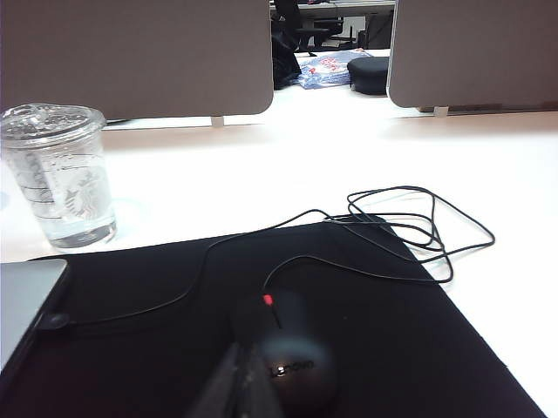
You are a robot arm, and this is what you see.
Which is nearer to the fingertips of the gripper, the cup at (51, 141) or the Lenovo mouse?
The nearer one: the Lenovo mouse.

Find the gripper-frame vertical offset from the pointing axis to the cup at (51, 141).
Move the gripper 4.2 cm down.

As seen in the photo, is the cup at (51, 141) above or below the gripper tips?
In the photo, the cup at (51, 141) is above the gripper tips.

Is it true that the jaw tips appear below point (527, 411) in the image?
No.

